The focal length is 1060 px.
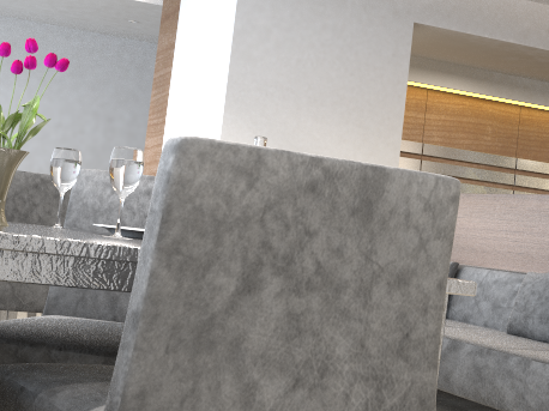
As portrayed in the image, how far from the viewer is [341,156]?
6819 mm

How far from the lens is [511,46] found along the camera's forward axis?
7418mm

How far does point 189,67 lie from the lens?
7.30 metres

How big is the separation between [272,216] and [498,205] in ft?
14.6

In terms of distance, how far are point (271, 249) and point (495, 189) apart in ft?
25.6

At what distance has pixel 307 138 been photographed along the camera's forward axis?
22.1 ft

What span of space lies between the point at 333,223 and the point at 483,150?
7731 millimetres

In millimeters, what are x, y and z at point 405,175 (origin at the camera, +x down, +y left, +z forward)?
(-35, -152, 1221)

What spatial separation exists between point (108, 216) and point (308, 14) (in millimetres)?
4711

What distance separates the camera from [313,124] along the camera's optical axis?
6.75 meters

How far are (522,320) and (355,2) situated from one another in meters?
2.92

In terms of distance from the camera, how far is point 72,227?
7.28ft

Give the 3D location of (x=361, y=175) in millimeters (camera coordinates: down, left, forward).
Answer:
(-34, -98, 1195)

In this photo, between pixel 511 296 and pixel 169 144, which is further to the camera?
pixel 511 296

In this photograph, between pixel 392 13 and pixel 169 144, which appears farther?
pixel 392 13

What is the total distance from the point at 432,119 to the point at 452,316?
3.43m

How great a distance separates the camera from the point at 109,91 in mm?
10846

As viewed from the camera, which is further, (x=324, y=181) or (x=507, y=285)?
(x=507, y=285)

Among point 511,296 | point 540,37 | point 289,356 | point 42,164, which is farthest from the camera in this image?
point 42,164

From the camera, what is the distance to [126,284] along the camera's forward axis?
1.31 m

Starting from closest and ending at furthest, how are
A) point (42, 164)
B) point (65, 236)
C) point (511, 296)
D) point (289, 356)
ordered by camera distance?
point (289, 356) → point (65, 236) → point (511, 296) → point (42, 164)

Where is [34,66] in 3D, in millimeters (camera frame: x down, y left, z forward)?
(-211, 364, 1606)

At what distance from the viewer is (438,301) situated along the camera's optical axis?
1.27 m
